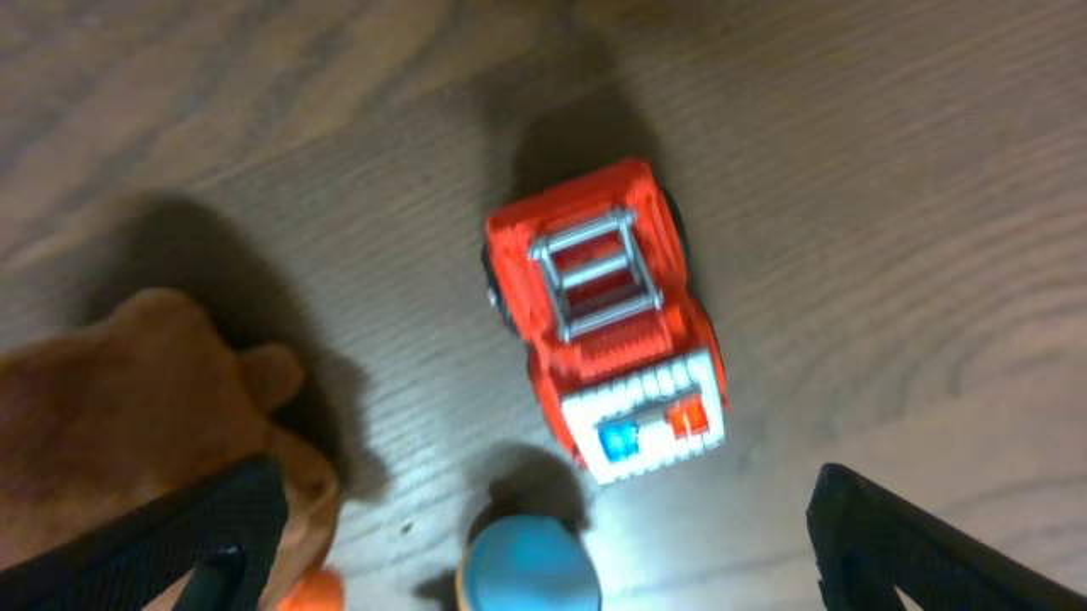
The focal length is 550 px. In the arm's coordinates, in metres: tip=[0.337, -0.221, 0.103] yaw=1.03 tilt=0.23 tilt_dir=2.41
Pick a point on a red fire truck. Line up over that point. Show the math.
Red fire truck: at (607, 314)
Going straight down, the gripper lands at: (529, 377)
Gap right in the image ~ 0.019 m
Gap up in the image ~ 0.022 m
Image right, in the arm's axes = (cos(yaw), sin(yaw)) = (cos(1.03), sin(1.03)) = (0.515, 0.857)
Image up, in the arm's axes = (-sin(yaw), cos(yaw)) = (-0.857, 0.515)
Move = gap right * image right + gap up * image up = 0.019 * (0.515, 0.857) + 0.022 * (-0.857, 0.515) = (-0.009, 0.028) m
New position = tip + move = (0.337, -0.221) + (-0.009, 0.028) = (0.328, -0.193) m
Length of the move = sqrt((-0.009)**2 + 0.028**2) = 0.029 m
Lined up before moving (within 0.02 m)? 0.029 >= 0.02, so no
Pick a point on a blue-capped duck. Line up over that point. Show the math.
Blue-capped duck: at (530, 569)
Going straight down, the gripper lands at: (529, 377)
Gap right in the image ~ 0.001 m
Gap up in the image ~ -0.077 m
Image right, in the arm's axes = (cos(yaw), sin(yaw)) = (cos(1.03), sin(1.03)) = (0.515, 0.857)
Image up, in the arm's axes = (-sin(yaw), cos(yaw)) = (-0.857, 0.515)
Move = gap right * image right + gap up * image up = 0.001 * (0.515, 0.857) + (-0.077) * (-0.857, 0.515) = (0.067, -0.039) m
New position = tip + move = (0.337, -0.221) + (0.067, -0.039) = (0.404, -0.260) m
Length of the move = sqrt(0.067**2 + (-0.039)**2) = 0.078 m
Lined up before moving (within 0.02 m)? 0.078 >= 0.02, so no
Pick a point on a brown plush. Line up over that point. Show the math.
Brown plush: at (138, 423)
Going straight down, the gripper lands at: (529, 377)
Gap right in the image ~ -0.109 m
Gap up in the image ~ -0.011 m
Image right, in the arm's axes = (cos(yaw), sin(yaw)) = (cos(1.03), sin(1.03)) = (0.515, 0.857)
Image up, in the arm's axes = (-sin(yaw), cos(yaw)) = (-0.857, 0.515)
Move = gap right * image right + gap up * image up = -0.109 * (0.515, 0.857) + (-0.011) * (-0.857, 0.515) = (-0.047, -0.099) m
New position = tip + move = (0.337, -0.221) + (-0.047, -0.099) = (0.290, -0.320) m
Length of the move = sqrt((-0.047)**2 + (-0.099)**2) = 0.110 m
Lined up before moving (within 0.02 m)? 0.110 >= 0.02, so no
